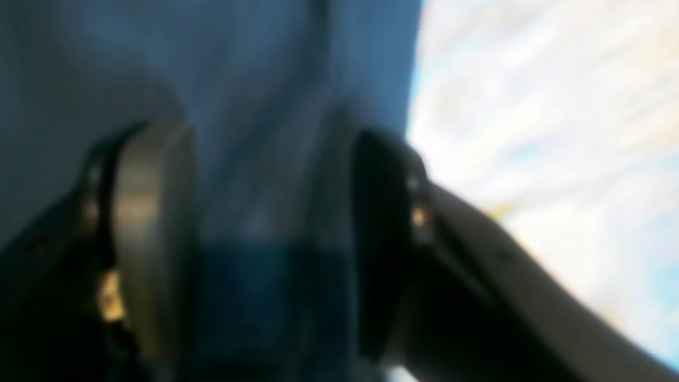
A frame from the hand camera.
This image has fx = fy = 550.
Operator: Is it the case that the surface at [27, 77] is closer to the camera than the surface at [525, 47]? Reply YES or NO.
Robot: YES
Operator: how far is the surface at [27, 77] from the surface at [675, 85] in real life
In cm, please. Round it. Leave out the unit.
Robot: 17
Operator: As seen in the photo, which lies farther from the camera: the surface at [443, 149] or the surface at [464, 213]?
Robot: surface at [443, 149]
